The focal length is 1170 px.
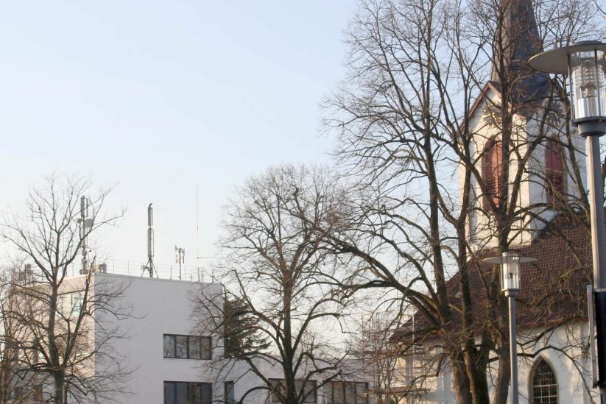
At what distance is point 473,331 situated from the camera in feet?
121

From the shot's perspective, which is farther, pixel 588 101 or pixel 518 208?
pixel 518 208

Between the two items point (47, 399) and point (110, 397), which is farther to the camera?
point (110, 397)

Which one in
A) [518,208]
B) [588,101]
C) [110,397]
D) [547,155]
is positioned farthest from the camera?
[110,397]

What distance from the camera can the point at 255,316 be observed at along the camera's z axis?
50.7 m

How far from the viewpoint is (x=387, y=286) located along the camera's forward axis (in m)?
39.6

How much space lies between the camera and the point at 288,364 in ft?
170

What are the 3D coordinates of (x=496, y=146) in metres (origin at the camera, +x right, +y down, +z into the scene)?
(6.33, -1.80, 38.40)

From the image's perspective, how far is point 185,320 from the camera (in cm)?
7960

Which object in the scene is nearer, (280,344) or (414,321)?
(414,321)

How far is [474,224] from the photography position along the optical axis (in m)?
41.3

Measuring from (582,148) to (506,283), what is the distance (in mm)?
28797

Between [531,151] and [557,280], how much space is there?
592cm

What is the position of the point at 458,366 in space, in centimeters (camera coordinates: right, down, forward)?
(525, 557, 3951)

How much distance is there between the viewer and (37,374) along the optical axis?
53.3 m

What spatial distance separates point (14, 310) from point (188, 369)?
2586 centimetres

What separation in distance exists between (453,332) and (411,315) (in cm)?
328

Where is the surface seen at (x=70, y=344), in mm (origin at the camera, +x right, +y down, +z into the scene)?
(-10422, 6366, 52303)

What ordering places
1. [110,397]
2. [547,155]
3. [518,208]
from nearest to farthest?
[518,208] → [547,155] → [110,397]

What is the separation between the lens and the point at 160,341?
77.7 metres

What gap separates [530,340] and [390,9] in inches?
478

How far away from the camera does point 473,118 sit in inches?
1561

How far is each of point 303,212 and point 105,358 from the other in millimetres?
27703
